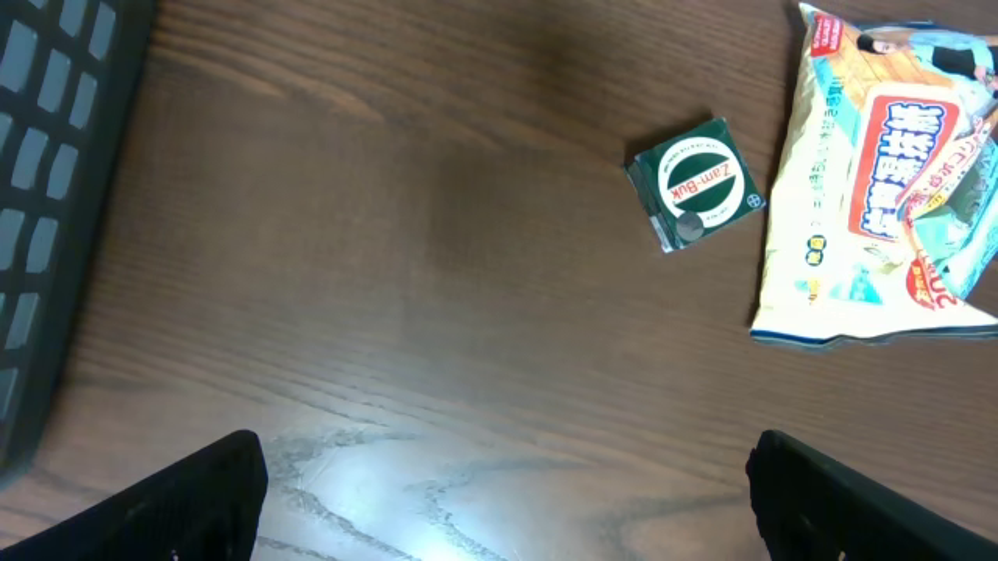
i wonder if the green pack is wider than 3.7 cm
yes
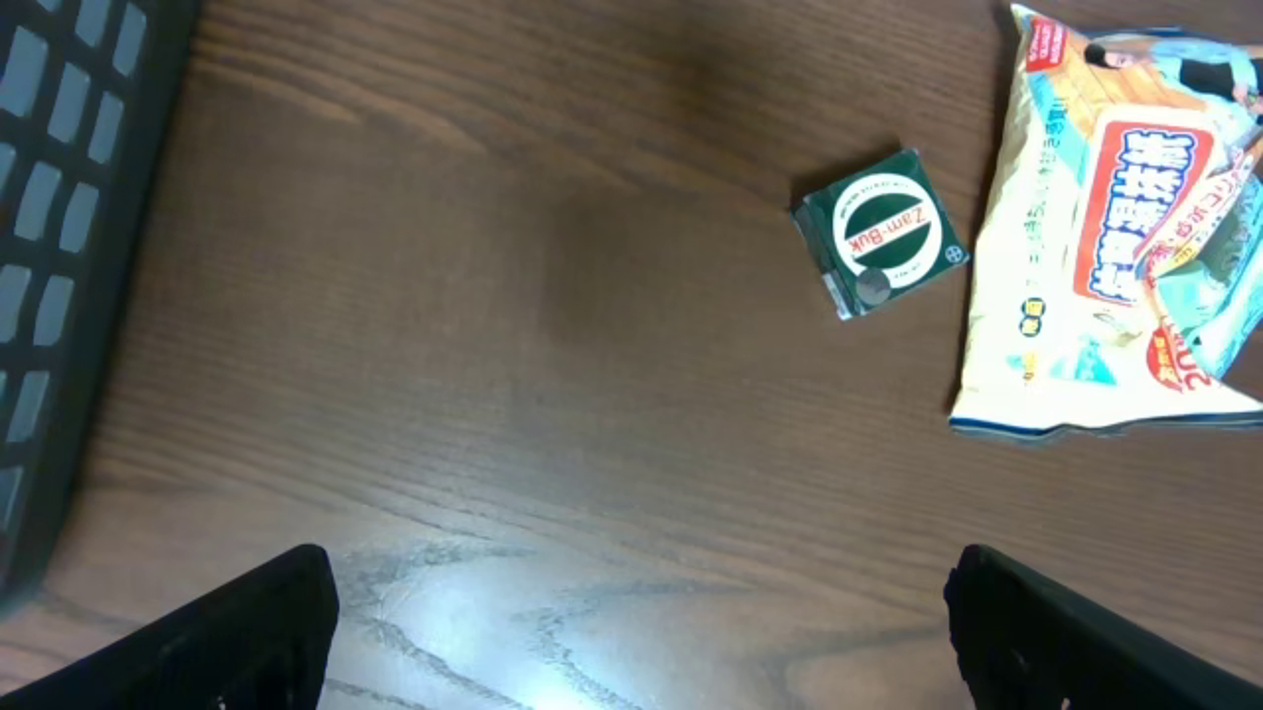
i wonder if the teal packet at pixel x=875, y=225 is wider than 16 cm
no
